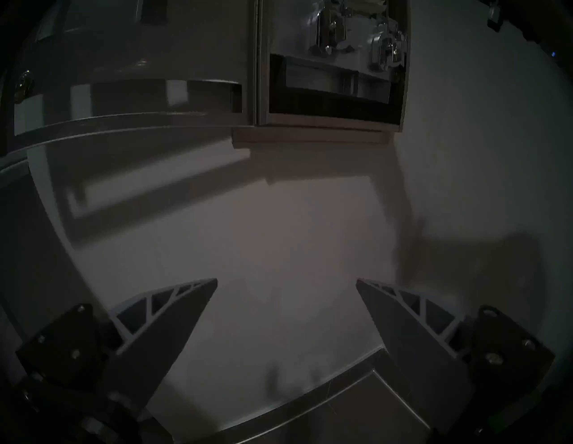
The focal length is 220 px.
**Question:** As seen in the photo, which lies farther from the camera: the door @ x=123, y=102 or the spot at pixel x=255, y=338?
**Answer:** The spot at pixel x=255, y=338.

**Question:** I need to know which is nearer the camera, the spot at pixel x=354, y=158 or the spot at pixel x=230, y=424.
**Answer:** The spot at pixel x=354, y=158.

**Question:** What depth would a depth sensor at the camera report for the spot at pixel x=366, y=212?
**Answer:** About 20.2 inches.

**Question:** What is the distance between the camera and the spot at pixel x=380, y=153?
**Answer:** About 18.4 inches.

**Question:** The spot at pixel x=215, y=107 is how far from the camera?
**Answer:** About 11.3 inches.

